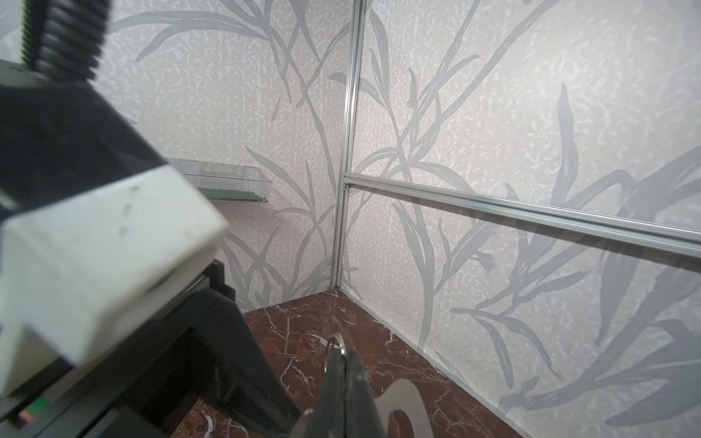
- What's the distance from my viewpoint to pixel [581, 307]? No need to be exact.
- Approx. 416mm
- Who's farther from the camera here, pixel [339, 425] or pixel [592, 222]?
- Pixel [592, 222]
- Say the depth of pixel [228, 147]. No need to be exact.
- Approx. 670mm
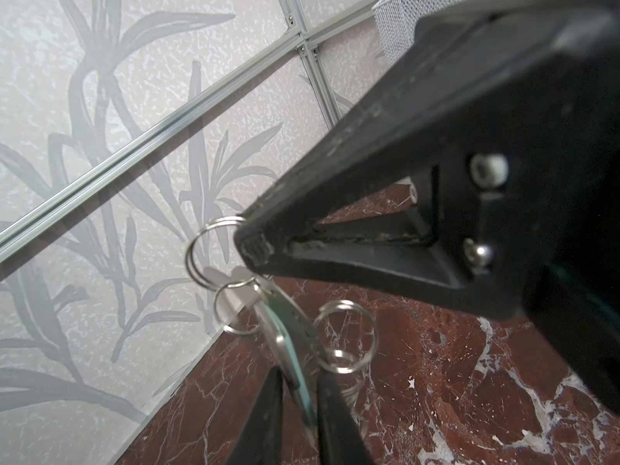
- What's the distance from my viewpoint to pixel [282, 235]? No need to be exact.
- Approx. 71mm
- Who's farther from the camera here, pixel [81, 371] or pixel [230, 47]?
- Pixel [230, 47]
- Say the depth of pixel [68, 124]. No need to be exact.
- Approx. 400mm
